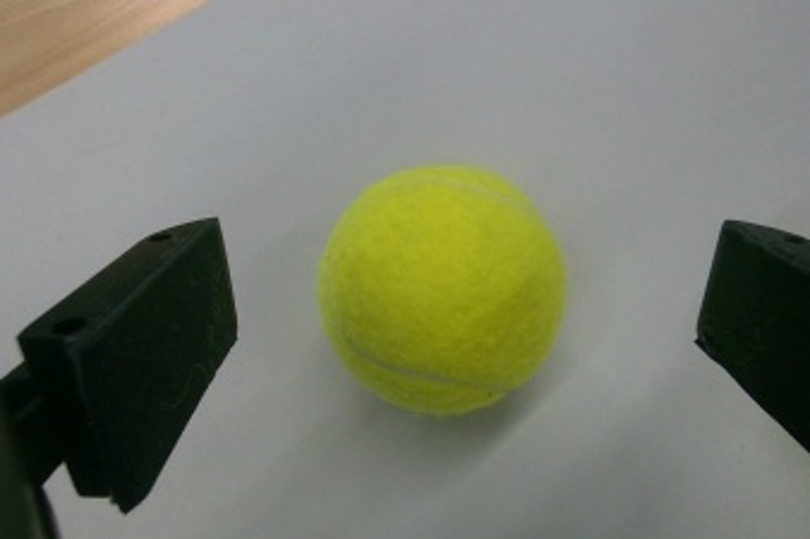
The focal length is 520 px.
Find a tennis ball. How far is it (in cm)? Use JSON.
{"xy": [442, 267], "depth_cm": 11.3}
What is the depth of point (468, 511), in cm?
15.4
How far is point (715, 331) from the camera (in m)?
0.091
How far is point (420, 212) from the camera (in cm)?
11.8
